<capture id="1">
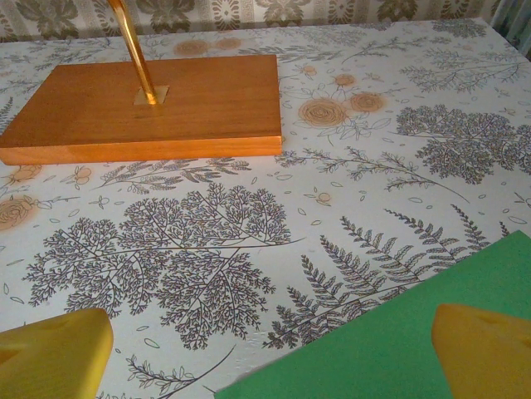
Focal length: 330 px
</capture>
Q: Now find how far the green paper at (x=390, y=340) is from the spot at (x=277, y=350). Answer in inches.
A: Roughly 2.2 in in a straight line.
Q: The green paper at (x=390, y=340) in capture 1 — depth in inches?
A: Estimated at 6.1 in.
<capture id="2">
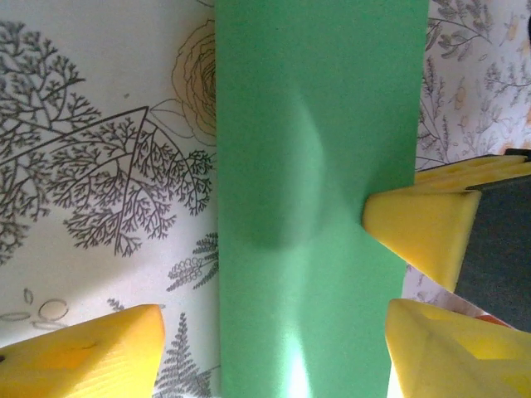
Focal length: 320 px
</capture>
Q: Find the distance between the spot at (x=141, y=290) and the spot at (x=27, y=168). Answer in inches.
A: Roughly 2.1 in.
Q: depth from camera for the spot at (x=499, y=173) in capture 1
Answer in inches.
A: 8.8 in or so.
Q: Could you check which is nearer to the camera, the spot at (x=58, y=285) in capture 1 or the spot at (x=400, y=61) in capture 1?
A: That would be the spot at (x=58, y=285) in capture 1.
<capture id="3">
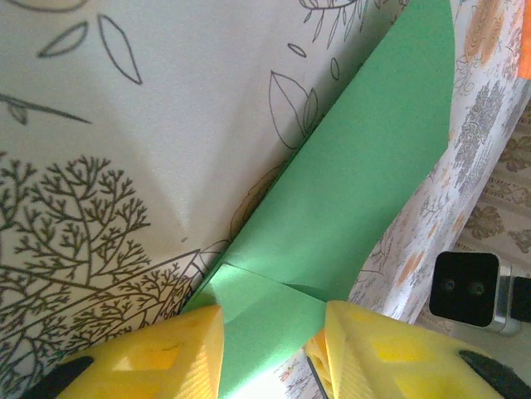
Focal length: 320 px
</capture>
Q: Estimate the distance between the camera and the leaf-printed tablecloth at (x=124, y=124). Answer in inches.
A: 2.1 in or so.
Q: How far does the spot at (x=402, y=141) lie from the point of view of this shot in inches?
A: Its depth is about 4.8 in.
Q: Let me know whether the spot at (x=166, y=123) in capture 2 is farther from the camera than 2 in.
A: yes
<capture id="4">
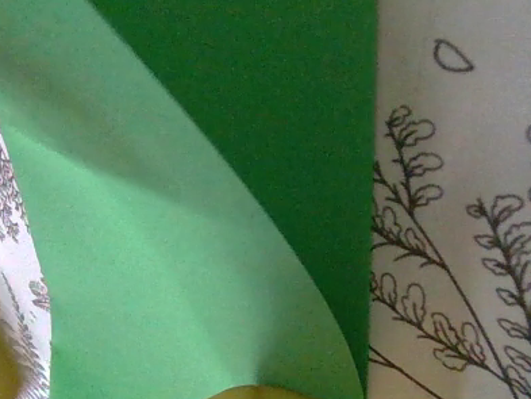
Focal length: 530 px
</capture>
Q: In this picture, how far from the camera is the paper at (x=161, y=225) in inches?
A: Around 3.5 in.
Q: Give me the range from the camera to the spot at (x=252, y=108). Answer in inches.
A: Around 2.4 in.
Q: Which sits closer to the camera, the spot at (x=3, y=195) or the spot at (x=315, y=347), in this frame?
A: The spot at (x=315, y=347).
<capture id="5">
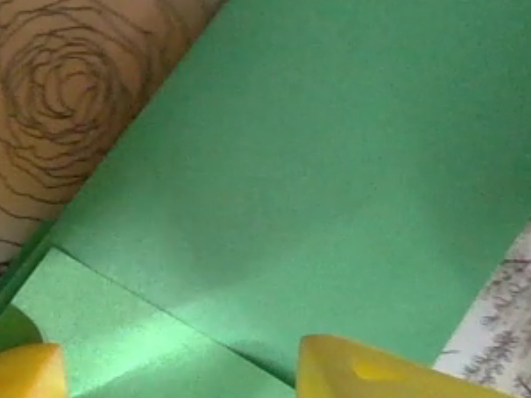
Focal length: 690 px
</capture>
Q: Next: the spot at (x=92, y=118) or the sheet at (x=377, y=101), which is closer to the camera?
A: The spot at (x=92, y=118) sits closer.
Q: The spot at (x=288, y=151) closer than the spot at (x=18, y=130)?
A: no
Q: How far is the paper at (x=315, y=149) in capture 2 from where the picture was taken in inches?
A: Roughly 4.3 in.
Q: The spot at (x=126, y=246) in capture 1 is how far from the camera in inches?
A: Its depth is about 7.7 in.
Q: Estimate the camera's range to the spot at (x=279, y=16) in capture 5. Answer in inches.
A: 4.0 in.
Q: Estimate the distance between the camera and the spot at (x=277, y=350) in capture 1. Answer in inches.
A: Roughly 6.1 in from the viewpoint.
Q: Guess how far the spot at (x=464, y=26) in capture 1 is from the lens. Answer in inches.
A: The spot at (x=464, y=26) in capture 1 sits about 14.5 in away.
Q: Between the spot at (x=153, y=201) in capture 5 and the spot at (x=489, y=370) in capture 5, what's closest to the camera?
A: The spot at (x=153, y=201) in capture 5 is in front.
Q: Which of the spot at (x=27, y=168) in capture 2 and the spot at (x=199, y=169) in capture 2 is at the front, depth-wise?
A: It looks like the spot at (x=27, y=168) in capture 2 is nearer.
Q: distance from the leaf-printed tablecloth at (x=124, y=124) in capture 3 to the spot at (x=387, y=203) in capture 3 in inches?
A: ~4.2 in
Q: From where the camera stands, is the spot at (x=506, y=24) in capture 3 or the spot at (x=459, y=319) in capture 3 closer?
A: The spot at (x=459, y=319) in capture 3 sits closer.
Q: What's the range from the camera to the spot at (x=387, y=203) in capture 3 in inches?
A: Close to 5.1 in.
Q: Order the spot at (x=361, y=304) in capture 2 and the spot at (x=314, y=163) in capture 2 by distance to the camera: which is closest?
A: The spot at (x=314, y=163) in capture 2 is the nearer one.
